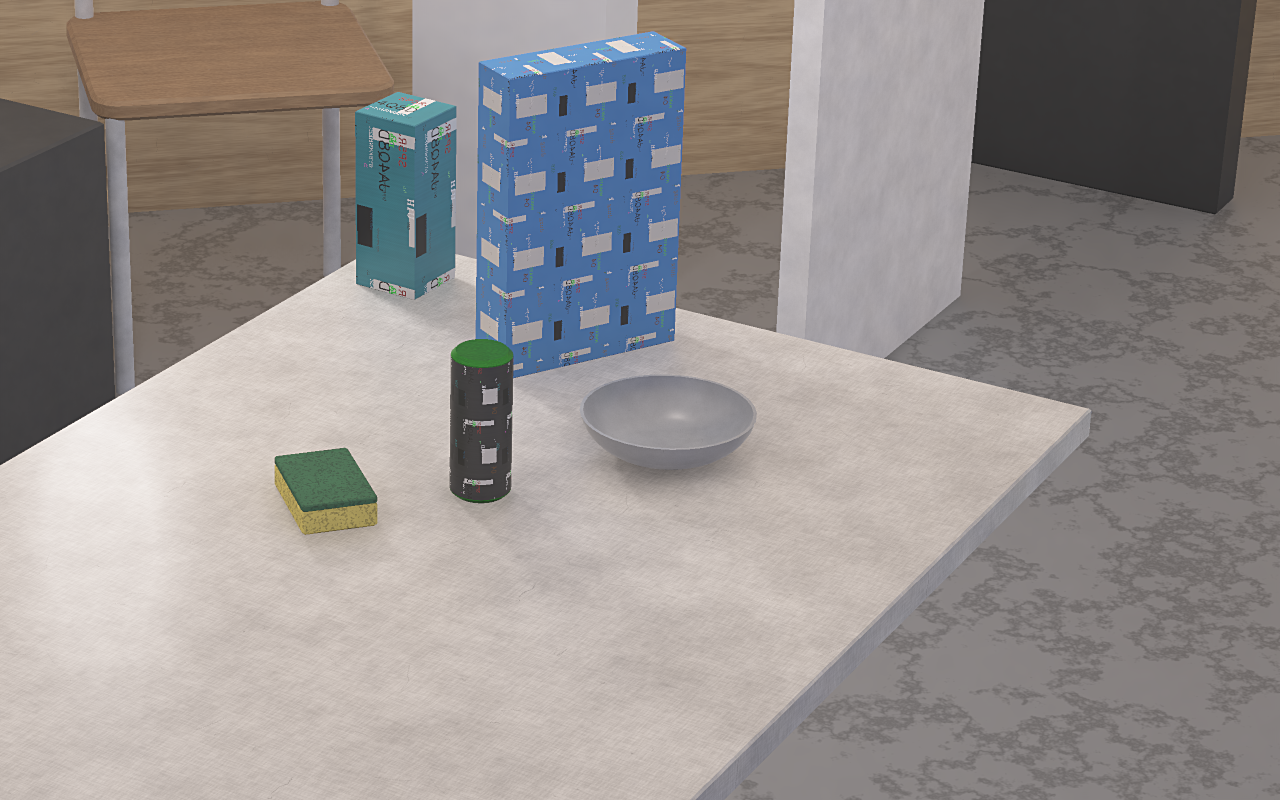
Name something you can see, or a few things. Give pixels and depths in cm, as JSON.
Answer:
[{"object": "can", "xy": [481, 420], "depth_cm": 266.7}]

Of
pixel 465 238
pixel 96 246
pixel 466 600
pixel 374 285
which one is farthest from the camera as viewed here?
pixel 465 238

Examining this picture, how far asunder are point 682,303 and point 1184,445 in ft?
2.865

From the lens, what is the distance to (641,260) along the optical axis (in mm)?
2971

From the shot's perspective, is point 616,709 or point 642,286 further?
point 642,286

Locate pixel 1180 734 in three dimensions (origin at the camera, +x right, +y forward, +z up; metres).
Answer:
(0.666, 3.893, -0.412)

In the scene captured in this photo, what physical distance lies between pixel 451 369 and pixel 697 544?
0.255 meters

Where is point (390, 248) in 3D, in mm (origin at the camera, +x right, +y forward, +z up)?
(-244, 3091, 148)

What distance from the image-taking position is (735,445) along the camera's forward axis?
2753mm

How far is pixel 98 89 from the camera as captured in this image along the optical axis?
4536mm

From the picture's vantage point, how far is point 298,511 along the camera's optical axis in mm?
2643

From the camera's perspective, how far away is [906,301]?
4.916 metres

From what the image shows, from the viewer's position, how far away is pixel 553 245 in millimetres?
2907

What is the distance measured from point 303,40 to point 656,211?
1.915 m

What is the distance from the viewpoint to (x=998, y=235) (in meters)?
5.380

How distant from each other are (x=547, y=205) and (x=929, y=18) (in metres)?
1.955

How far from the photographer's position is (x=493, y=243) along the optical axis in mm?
2899

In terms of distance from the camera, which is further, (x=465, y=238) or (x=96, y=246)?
(x=465, y=238)
